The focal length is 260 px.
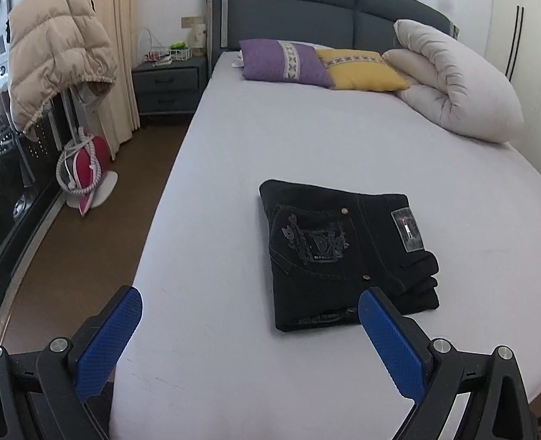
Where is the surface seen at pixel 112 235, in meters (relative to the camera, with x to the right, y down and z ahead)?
(-0.690, 0.073, 1.008)

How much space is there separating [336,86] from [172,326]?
3.763 ft

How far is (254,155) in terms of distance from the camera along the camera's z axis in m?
0.560

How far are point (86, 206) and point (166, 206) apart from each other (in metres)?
0.907

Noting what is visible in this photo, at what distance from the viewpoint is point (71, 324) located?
709 mm

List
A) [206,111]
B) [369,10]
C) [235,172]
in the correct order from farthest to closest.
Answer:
[369,10] → [206,111] → [235,172]

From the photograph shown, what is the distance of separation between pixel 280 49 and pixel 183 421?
1.296 metres

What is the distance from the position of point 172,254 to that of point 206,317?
11.0 centimetres

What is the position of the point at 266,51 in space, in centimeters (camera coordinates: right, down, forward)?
(-0.3, -76.0, 101.4)

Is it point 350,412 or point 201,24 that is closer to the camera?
point 350,412

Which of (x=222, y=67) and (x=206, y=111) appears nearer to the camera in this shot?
(x=206, y=111)

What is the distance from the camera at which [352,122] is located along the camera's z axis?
30.20 inches

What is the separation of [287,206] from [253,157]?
0.199m

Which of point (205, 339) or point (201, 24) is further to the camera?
point (201, 24)

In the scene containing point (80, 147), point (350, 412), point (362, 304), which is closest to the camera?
point (362, 304)

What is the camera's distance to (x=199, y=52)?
5.040 feet

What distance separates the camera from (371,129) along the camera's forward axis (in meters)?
0.750

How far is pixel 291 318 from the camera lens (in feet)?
0.929

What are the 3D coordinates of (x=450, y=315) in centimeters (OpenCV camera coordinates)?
(28.3, 14.8, 31.8)

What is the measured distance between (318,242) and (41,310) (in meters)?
1.089

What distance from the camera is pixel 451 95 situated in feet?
2.572

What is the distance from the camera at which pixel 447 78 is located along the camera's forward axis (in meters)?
0.781

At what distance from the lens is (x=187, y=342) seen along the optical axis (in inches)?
10.68
